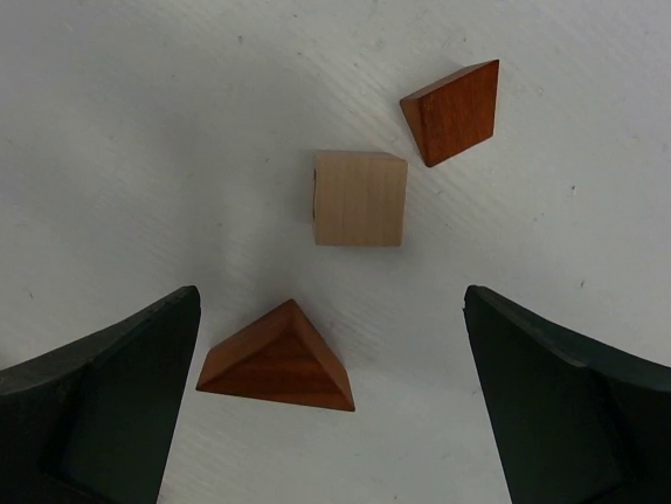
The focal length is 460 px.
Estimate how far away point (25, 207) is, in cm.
17.0
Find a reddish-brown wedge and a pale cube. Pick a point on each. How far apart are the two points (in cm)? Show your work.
Reddish-brown wedge: at (278, 361), depth ≈ 16.4 cm
Pale cube: at (360, 198), depth ≈ 15.2 cm
Gap in the image plane ≈ 6.4 cm
Depth gap = 16.4 − 15.2 = 1.2 cm
Straight-line distance = √(gap in the image plane² + depth gap²) = √(6.4² + 1.2²) = 6.5 cm
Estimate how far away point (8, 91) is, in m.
0.16
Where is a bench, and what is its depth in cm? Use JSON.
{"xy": [97, 83], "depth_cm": 16.2}
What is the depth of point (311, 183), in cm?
17.8
